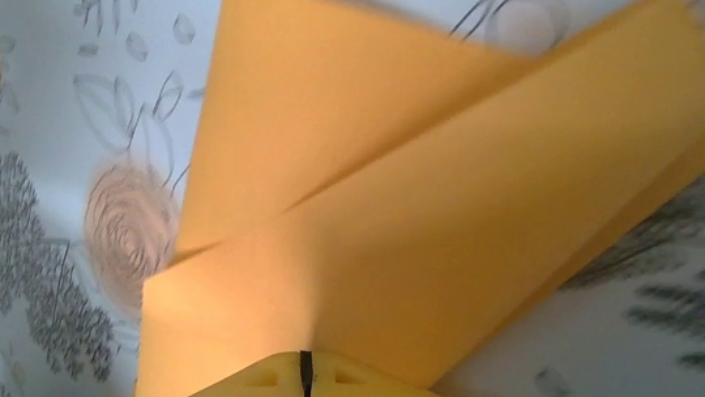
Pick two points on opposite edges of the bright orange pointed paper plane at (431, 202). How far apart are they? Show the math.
Physical size ≈ 8.2 cm
Opposite edges: (186, 197), (655, 208)
Size in the image = √((655 − 186)² + (208 − 197)²) = 469 px
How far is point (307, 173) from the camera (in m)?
0.09
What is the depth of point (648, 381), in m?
0.06
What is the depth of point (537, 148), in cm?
6.6
